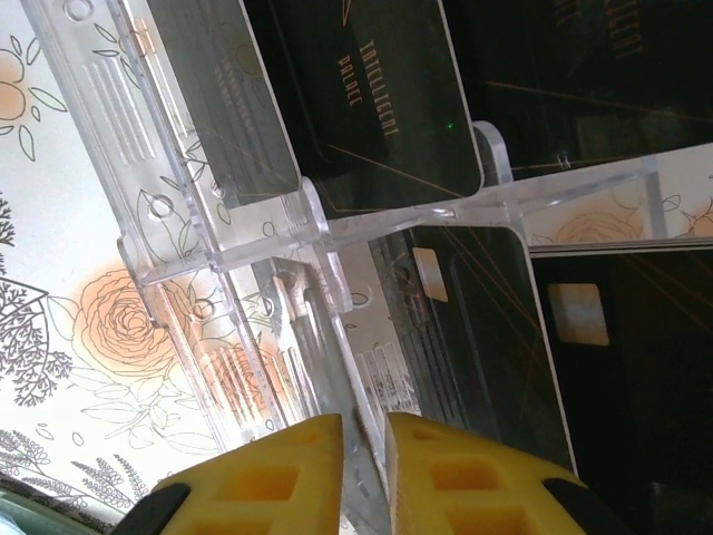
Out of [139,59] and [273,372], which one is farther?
[273,372]

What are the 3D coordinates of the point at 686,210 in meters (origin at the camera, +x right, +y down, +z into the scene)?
(0.135, -0.023, 0.177)

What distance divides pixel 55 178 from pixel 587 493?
15.9 centimetres

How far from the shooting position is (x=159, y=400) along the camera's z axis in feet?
0.501

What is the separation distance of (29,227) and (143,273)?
36 millimetres

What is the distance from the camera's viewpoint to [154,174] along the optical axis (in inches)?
5.49

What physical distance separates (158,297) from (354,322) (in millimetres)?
68

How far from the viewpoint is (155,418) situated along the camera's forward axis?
0.153m

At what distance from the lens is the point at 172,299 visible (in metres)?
0.147

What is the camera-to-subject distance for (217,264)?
5.81 inches

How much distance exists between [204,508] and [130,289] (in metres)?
0.105

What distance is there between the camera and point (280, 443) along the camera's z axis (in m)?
0.076

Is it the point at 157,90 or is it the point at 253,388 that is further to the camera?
the point at 253,388

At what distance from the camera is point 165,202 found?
0.142 meters

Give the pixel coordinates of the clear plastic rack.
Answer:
(168,201)

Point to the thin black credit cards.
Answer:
(379, 100)

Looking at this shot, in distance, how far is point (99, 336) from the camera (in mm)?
145

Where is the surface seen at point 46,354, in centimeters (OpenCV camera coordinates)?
(-10.4, 2.9, 14.3)
